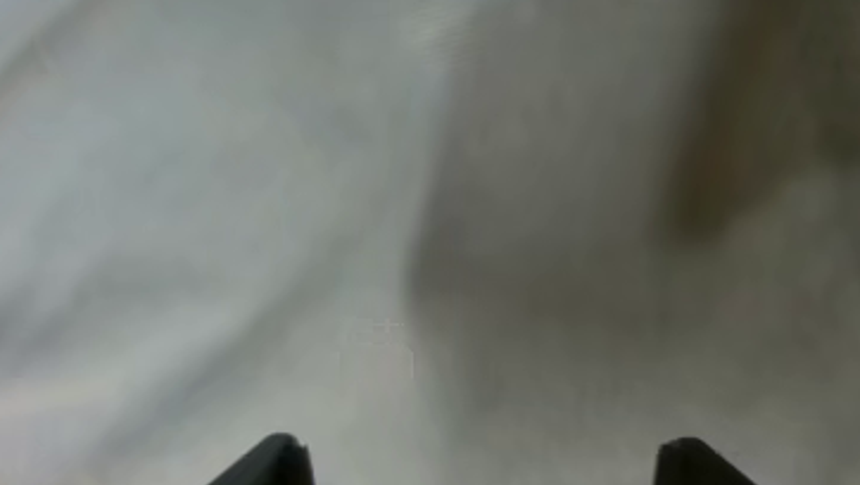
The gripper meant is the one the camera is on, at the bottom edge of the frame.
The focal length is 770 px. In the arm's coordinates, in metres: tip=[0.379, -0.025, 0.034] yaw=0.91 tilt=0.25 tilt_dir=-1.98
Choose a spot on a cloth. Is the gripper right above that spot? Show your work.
Cloth: pixel (464, 122)
Spot straight below the gripper: (539, 289)
Gap right in the image ≈ -0.013 m
Gap up in the image ≈ 0.029 m
Image right, in the arm's axes = (cos(yaw), sin(yaw)) = (cos(0.91), sin(0.91)) = (0.614, 0.790)
Image up, in the arm's axes = (-sin(yaw), cos(yaw)) = (-0.790, 0.614)
Move = gap right · image right + gap up · image up = -0.013 · (0.614, 0.790) + 0.029 · (-0.790, 0.614) = (-0.031, 0.008) m
Target = tip + move = (0.379, -0.025) + (-0.031, 0.008) = (0.348, -0.017) m
Distance to move = √((-0.031)² + 0.008²) = 0.032 m
Lined up (within 0.02 m)? 0.032 ≥ 0.02, so no
